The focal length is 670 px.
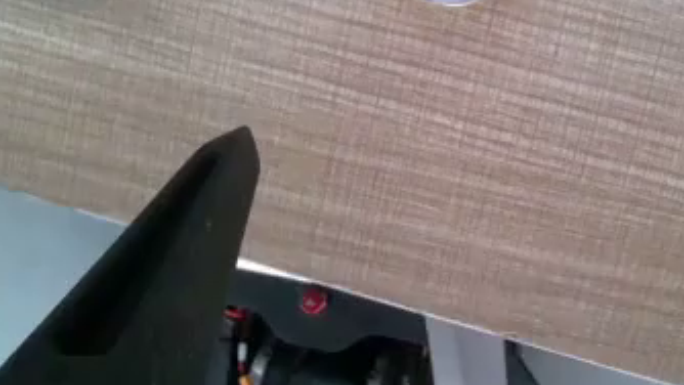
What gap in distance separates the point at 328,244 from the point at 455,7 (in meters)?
0.088

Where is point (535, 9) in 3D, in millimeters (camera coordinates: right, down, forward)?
(60, -57, 200)

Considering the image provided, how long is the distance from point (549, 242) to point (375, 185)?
0.194ft

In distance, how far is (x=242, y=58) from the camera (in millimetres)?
235

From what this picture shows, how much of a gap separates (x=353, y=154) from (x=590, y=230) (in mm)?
80

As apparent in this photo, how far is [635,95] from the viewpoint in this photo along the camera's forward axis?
19.1 centimetres

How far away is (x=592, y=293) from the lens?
0.198 metres

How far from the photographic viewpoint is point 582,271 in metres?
0.199

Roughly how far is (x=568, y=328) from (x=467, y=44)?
9.5 cm

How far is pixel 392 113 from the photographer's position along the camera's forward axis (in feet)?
0.713

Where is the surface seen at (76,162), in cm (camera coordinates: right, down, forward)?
(-9.3, -1.1, 26.0)

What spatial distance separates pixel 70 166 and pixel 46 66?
0.038 m

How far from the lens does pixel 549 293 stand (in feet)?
0.664

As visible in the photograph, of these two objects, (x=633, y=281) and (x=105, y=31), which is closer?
(x=633, y=281)

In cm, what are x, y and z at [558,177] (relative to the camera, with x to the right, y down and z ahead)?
(6.7, -0.5, 20.0)

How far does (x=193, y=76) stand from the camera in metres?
0.242

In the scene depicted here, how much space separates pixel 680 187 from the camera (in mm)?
188

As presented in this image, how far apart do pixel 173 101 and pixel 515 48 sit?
0.120 meters

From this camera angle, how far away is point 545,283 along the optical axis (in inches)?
7.98
